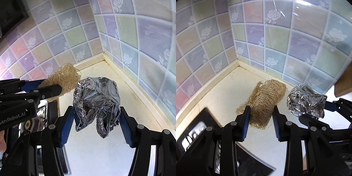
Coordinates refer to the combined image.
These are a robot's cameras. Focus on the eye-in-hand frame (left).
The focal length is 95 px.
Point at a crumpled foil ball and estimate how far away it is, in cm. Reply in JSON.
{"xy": [96, 100], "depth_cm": 9.1}
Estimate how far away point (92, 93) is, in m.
0.095
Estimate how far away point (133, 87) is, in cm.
31.2
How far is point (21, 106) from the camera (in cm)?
6.3
